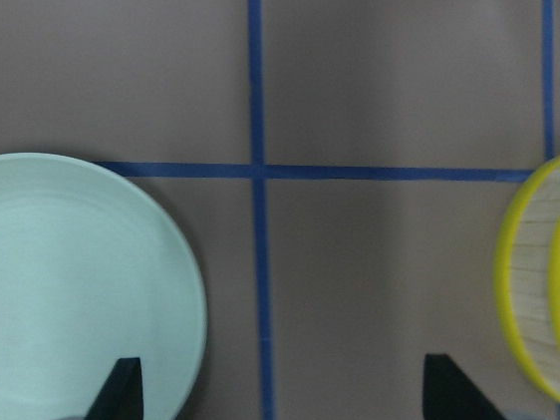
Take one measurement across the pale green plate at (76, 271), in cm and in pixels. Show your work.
Physical size ≈ 16.5 cm
Opposite edges: (64, 157), (64, 418)
Size in the image = 418 - 157 = 261 px
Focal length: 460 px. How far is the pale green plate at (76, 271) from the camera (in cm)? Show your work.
Depth = focal length · physical size / size in the image = 460 · 16.5 / 261 = 29.1 cm
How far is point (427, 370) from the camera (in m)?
0.144
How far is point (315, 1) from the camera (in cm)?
34.0
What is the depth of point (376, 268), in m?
0.339
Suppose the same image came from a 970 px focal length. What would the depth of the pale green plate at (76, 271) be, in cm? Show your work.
Depth = focal length · physical size / size in the image = 970 · 16.5 / 261 = 61.3 cm
